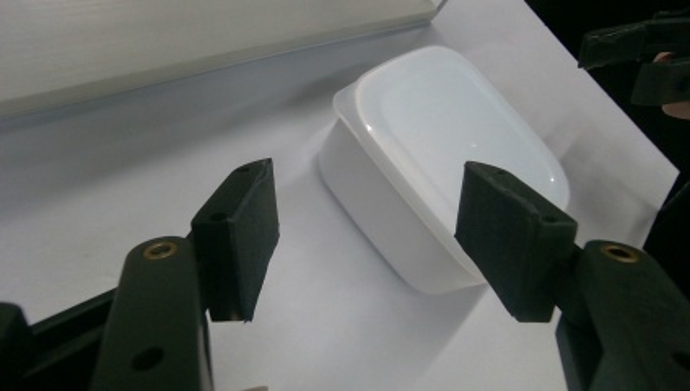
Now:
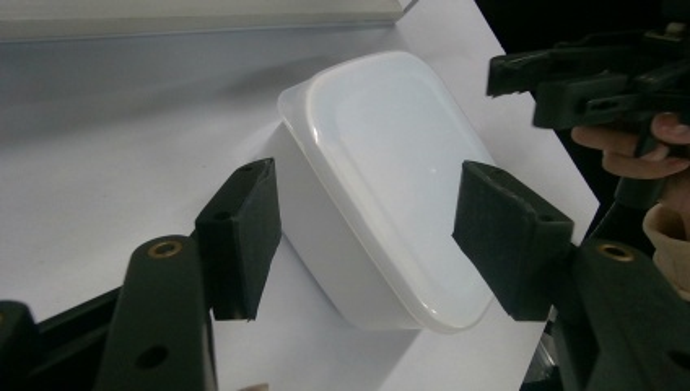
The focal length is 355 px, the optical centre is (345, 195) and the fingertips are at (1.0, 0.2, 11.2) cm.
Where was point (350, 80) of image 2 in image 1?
[392, 76]
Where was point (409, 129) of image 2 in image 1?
[449, 113]
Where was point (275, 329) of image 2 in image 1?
[342, 304]
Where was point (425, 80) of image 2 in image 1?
[462, 69]
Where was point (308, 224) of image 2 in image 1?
[368, 203]
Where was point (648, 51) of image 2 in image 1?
out of view
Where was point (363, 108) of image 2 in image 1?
[406, 99]
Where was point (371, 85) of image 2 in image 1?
[411, 78]
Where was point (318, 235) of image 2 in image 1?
[377, 211]
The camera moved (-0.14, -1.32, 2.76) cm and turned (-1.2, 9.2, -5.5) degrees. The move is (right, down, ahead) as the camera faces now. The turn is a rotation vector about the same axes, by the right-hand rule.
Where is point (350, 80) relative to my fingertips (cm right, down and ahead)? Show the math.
Match in image 1: (392, 76)
Lens distortion: small
Corrected for the turn = (392, 76) rotated by (1.2, -9.2, 5.5) degrees = (346, 71)
Shift in y = 71 − 80 = -9 px, too small to triangulate
Depth by eye ≈ 15.7 cm
Right of the camera = (x − centre x) × depth ÷ focal length = (350 − 345) × 15.7 ÷ 355 = 0.2 cm
Down from the camera = (y − centre y) × depth ÷ focal length = (80 − 195) × 15.7 ÷ 355 = -5.1 cm
Offset = (right, down, depth) − fingertips = (0.2, -5.1, 15.7) − (1.0, 0.2, 11.2) = (-0.8, -5.3, 4.5) cm
If I closed now, would that point be between the fingertips? no
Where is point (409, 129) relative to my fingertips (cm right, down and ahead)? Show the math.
Match in image 1: (449, 113)
Lens distortion: small
Corrected for the turn = (449, 113) rotated by (1.2, -9.2, 5.5) degrees = (397, 115)
Shift in y = 115 − 129 = -14 px
Pixels from centre = 115 − 195 = -80 px
Depth = (focal length × move down − pixels from centre × move ahead) ÷ shift = (355 × (-1.32) − (-80) × 2.76) ÷ (-14) = (-468.6 − (-220.8)) ÷ (-14) = -247.8 ÷ (-14) = 17.7 cm
Right of the camera = (x − centre x) × depth ÷ focal length = (409 − 345) × 17.7 ÷ 355 = 3.2 cm
Down from the camera = (y − centre y) × depth ÷ focal length = (129 − 195) × 17.7 ÷ 355 = -3.3 cm
Offset = (right, down, depth) − fingertips = (3.2, -3.3, 17.7) − (1.0, 0.2, 11.2) = (2.2, -3.5, 6.5) cm
If I closed now, would that point be between the fingertips? no
